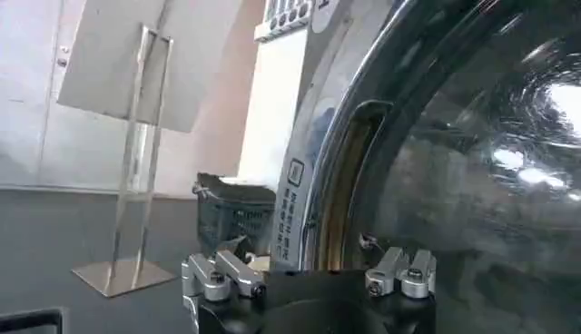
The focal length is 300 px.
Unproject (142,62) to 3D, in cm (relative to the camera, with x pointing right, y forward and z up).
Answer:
(-60.4, 119.3, 44.2)

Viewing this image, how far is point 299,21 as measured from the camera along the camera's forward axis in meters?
1.618

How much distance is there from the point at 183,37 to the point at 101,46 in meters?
0.325

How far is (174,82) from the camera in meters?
1.327

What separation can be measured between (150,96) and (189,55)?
0.253m

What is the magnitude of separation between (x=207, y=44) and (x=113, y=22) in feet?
1.254

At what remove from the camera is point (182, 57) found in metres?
1.314

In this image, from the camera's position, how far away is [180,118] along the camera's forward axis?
1405mm

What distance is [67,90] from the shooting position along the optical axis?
3.540 ft

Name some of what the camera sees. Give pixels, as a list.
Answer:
- dryer door (454, 162)

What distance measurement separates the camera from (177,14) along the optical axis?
48.97 inches

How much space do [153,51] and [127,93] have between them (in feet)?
0.665

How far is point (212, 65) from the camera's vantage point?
1422mm

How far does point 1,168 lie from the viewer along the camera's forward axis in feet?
7.993

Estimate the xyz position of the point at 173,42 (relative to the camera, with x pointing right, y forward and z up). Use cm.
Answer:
(-51.1, 126.8, 55.4)
